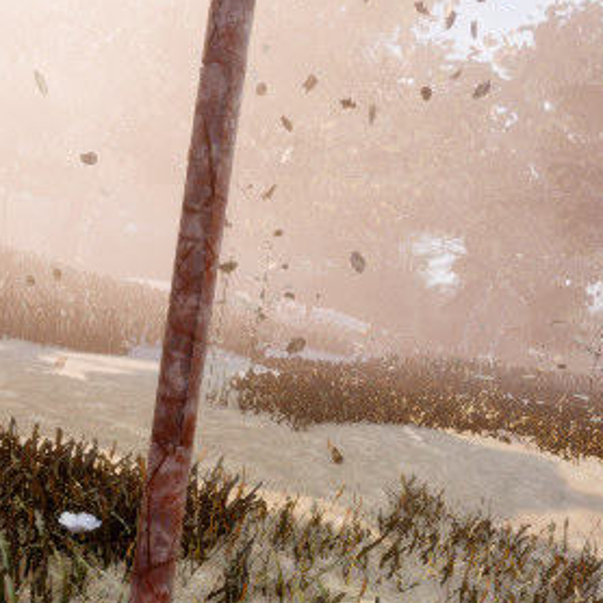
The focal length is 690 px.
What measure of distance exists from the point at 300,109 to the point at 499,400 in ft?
114

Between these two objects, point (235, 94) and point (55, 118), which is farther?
point (55, 118)

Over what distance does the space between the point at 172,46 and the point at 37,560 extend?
4906 centimetres

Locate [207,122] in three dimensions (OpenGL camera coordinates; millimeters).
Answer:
(-333, 604, -2455)

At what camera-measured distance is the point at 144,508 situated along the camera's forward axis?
2.42 m

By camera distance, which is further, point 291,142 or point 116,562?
point 291,142

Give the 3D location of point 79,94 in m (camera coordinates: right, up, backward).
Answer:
(-21.12, 19.18, -66.59)

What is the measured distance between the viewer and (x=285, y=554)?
193 inches

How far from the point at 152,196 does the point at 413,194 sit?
30.6 m

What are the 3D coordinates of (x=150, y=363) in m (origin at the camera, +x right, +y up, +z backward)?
(-3.92, -1.64, -17.60)

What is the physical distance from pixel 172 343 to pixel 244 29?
1.11m

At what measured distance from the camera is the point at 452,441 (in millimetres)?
12143

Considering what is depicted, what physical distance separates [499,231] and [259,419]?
64.8 meters

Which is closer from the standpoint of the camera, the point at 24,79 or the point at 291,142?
the point at 291,142

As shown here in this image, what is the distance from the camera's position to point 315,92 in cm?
5125

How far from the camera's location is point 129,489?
483 centimetres

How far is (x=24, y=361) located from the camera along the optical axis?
539 inches

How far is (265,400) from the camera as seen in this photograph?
1244cm

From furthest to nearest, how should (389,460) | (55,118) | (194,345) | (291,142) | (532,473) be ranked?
(55,118), (291,142), (532,473), (389,460), (194,345)

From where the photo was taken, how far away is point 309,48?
50.2 m

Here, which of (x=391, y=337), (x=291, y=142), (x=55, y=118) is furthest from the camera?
(x=391, y=337)

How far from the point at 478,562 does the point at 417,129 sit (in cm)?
5367

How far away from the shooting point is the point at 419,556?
6.06 meters
